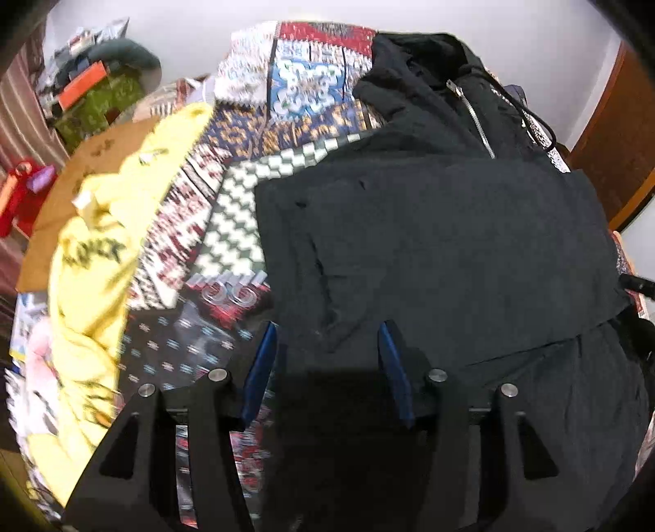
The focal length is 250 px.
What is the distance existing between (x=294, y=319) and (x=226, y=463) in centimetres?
11.2

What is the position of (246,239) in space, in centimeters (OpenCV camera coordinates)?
(-7.4, -2.3, 21.9)

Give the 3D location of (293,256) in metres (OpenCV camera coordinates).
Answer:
(-0.024, -0.006, 0.179)

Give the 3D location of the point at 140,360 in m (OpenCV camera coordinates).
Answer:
(-0.154, 0.079, 0.152)

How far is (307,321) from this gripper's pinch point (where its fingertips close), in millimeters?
24

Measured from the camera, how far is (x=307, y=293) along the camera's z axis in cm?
16.0

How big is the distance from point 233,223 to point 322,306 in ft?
0.46

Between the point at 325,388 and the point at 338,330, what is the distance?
0.119 ft

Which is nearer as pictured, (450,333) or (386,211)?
(450,333)

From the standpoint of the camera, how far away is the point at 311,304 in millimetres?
156

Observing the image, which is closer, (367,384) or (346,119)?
(367,384)

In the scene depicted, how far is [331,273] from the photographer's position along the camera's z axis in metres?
0.17

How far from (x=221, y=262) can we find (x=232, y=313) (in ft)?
0.17

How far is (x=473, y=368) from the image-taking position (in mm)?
125

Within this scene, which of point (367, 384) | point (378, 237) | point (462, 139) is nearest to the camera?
point (367, 384)

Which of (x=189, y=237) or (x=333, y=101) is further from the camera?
(x=333, y=101)

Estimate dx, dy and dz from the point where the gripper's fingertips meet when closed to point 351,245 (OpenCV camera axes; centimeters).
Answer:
(1.7, -4.8, 4.3)

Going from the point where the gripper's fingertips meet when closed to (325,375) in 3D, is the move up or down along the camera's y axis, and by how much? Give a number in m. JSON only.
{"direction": "down", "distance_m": 0.029}

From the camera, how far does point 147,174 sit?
25.7 cm

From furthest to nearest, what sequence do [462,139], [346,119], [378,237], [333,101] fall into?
[333,101] > [346,119] > [462,139] > [378,237]

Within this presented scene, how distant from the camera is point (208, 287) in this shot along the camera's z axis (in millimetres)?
188

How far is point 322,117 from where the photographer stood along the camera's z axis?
0.30 metres

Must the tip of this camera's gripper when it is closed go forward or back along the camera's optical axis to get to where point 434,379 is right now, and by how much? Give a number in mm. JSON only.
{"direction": "back", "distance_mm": 61}

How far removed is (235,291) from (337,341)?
0.305ft

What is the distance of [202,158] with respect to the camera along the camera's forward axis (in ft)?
0.93

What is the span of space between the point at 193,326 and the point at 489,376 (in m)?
0.21

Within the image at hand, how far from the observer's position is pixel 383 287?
0.515ft
